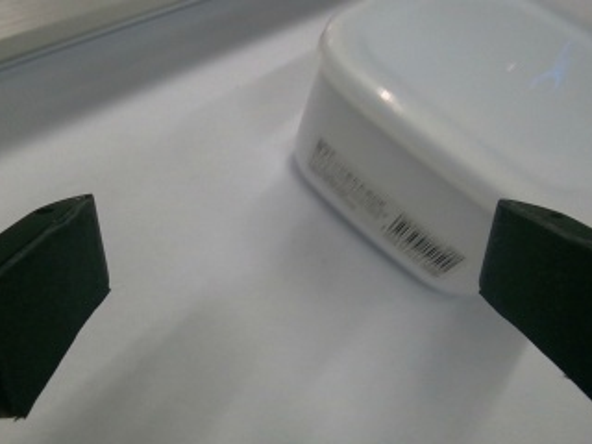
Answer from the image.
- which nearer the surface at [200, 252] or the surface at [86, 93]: surface at [200, 252]
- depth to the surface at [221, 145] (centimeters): 18.2
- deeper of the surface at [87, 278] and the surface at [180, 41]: surface at [180, 41]
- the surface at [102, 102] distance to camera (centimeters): 17.7
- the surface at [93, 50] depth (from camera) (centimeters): 19.4
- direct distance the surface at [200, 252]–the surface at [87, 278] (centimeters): 6.8
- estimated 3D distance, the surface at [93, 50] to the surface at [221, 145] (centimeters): 8.5
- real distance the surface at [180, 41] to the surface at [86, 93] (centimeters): 6.3
